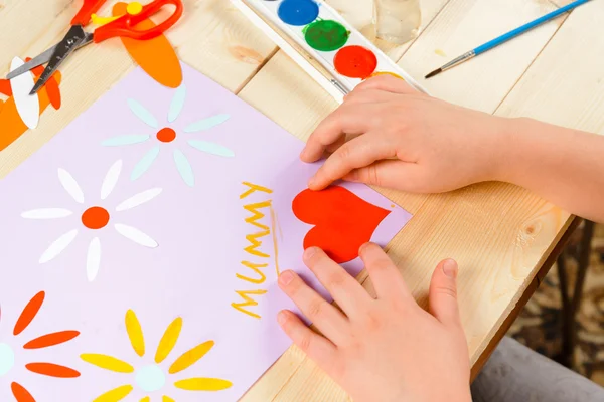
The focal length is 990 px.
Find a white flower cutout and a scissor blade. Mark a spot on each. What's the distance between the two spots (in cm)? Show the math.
White flower cutout: pixel (93, 218), depth ~ 63.3 cm
Scissor blade: pixel (37, 61), depth ~ 68.6 cm
Offset across the image ~ 11.9 cm
Depth offset = 68.6 - 63.3 = 5.3 cm
Straight-line distance = sqrt(offset across the image**2 + depth offset**2) = sqrt(11.9**2 + 5.3**2) = 13.0 cm
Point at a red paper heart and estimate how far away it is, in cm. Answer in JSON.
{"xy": [337, 221], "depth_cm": 63.0}
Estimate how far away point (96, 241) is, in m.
0.626
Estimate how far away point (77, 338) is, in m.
0.598
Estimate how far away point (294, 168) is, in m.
0.648
